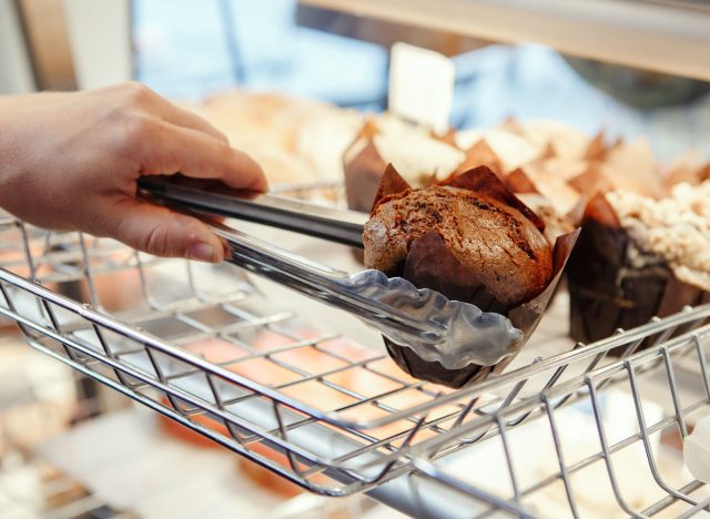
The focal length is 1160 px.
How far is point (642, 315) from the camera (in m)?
0.59
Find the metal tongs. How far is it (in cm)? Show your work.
Position in the image: (342, 288)
Edges: (142, 179), (505, 355)
Span in the image = sqrt((505 - 142)^2 + (355 - 179)^2) = 403 px
Actual span ≈ 15.7 cm
Distance from the camera = focal length * actual span / span in the image = 1160 * 15.7 / 403 = 45.2 cm
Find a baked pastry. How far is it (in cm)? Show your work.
Position in the image: (465, 254)
Edges: (378, 192), (540, 312)
Span in the image = sqrt((540 - 378)^2 + (312 - 192)^2) = 202 px
Actual span ≈ 8.3 cm
Distance from the camera = focal length * actual span / span in the image = 1160 * 8.3 / 202 = 47.7 cm
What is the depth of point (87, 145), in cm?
56.3
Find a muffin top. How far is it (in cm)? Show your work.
Position in the image: (463, 236)
Edges: (372, 214), (551, 263)
Span in the image = sqrt((551 - 372)^2 + (263 - 214)^2) = 186 px
Actual span ≈ 7.7 cm
Distance from the camera = focal length * actual span / span in the image = 1160 * 7.7 / 186 = 48.0 cm
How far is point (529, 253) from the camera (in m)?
0.49
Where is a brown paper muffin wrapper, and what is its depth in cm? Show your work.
Position in the image: (465, 284)
Edges: (452, 386), (487, 169)
Span in the image = sqrt((487 - 452)^2 + (386 - 169)^2) = 220 px
Actual span ≈ 9.0 cm
Distance from the camera = focal length * actual span / span in the image = 1160 * 9.0 / 220 = 47.5 cm
